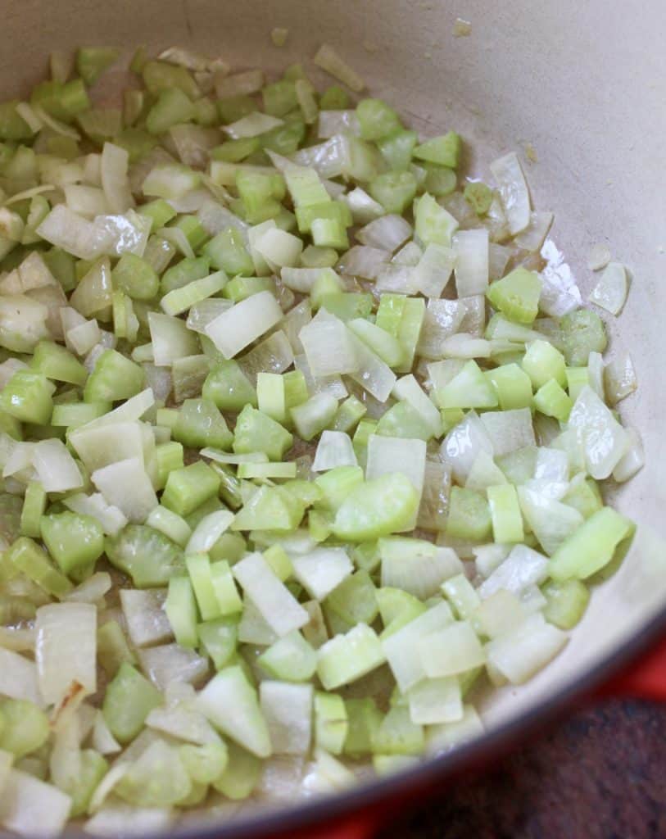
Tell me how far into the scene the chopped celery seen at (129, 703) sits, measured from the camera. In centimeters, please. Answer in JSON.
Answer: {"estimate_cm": 21.2}
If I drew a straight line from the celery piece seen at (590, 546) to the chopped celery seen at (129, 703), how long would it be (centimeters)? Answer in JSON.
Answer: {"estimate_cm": 7.7}
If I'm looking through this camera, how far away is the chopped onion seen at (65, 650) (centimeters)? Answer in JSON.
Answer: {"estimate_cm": 21.4}
